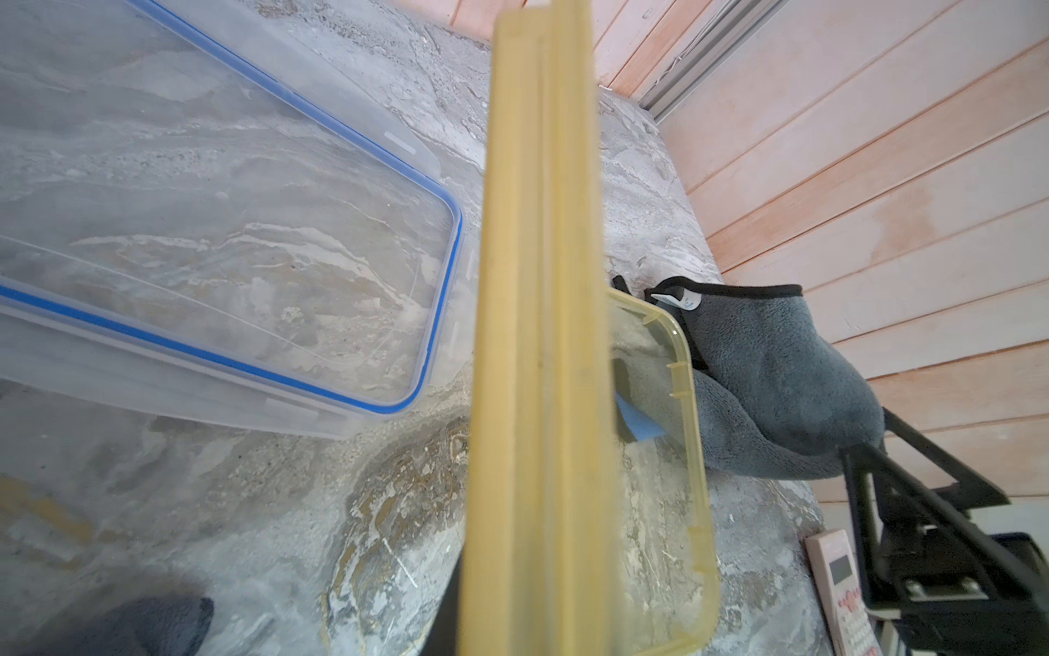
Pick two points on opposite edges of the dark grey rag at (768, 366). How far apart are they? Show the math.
Physical span ≈ 14.2 cm
Edges: (741, 287), (808, 478)
Span in the image = √((808 - 741)² + (478 - 287)²) = 202 px
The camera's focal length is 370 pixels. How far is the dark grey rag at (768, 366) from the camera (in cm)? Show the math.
Distance = focal length · physical span / span in the image = 370 · 14.2 / 202 = 26.0 cm
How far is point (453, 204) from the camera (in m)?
0.253
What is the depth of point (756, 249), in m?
0.502
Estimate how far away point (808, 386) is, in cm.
26.2
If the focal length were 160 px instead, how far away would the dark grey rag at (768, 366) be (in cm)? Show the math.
Distance = focal length · physical span / span in the image = 160 · 14.2 / 202 = 11.2 cm
